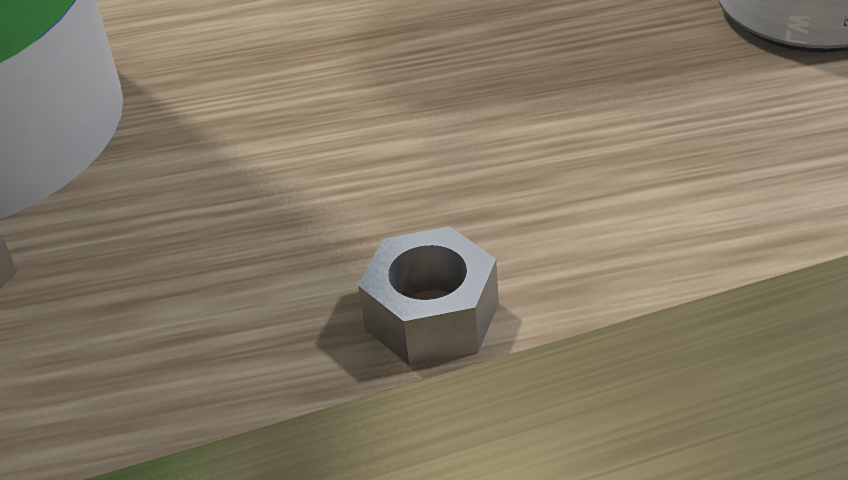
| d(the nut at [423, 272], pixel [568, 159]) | 5.6 cm. |
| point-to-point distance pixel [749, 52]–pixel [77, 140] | 17.5 cm. |
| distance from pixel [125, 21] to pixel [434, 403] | 18.6 cm. |
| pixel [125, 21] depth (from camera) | 38.2 cm. |
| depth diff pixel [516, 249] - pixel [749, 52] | -4.9 cm. |
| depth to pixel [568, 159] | 31.9 cm. |
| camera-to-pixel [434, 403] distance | 25.0 cm. |
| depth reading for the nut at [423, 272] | 28.5 cm. |
